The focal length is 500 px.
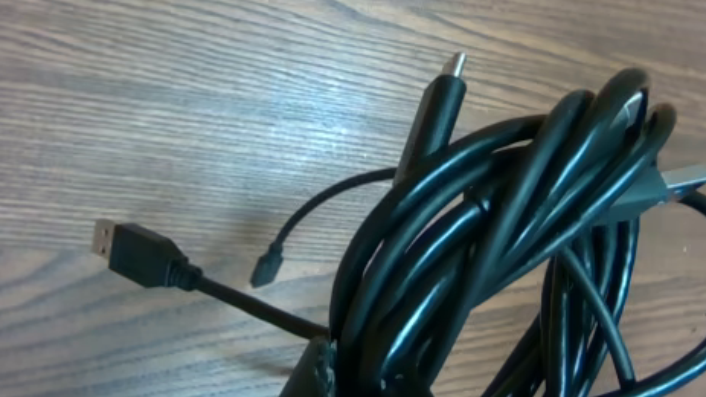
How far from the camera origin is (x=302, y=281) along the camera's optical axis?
29.0 centimetres

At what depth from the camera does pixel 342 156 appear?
0.297 m

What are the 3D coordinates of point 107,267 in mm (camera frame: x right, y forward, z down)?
(-127, 259, 36)

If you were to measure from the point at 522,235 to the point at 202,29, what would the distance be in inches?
9.33

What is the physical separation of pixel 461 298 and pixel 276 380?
21.9 centimetres

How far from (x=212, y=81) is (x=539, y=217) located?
0.738 ft

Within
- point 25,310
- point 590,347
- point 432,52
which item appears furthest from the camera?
point 432,52

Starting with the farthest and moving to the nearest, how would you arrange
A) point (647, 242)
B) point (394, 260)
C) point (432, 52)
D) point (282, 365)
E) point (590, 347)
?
point (647, 242) > point (432, 52) > point (282, 365) > point (590, 347) > point (394, 260)

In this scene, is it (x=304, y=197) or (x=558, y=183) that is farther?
(x=304, y=197)

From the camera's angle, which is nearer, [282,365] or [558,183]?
[558,183]

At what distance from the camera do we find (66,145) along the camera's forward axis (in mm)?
255

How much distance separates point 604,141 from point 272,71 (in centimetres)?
22.0

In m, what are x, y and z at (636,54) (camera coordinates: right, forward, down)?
(0.215, 0.365, -0.109)

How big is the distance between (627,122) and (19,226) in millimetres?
269

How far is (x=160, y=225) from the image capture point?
26.7cm

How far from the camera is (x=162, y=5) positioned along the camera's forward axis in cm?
26.9

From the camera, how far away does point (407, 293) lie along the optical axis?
0.305ft

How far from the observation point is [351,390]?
0.290ft

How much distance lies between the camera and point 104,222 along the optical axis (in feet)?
0.808

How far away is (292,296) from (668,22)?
0.354 metres

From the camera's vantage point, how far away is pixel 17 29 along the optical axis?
24.9cm

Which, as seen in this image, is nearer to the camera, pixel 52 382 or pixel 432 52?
pixel 52 382

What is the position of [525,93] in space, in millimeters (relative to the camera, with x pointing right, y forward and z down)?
(119, 336, -72)
